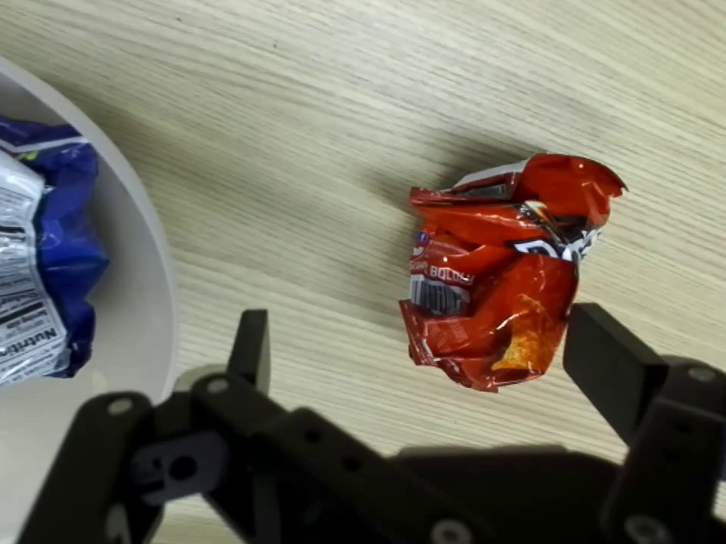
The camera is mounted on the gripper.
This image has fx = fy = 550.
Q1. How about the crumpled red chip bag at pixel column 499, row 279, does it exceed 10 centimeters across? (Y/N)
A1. N

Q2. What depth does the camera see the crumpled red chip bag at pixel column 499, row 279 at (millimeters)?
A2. 254

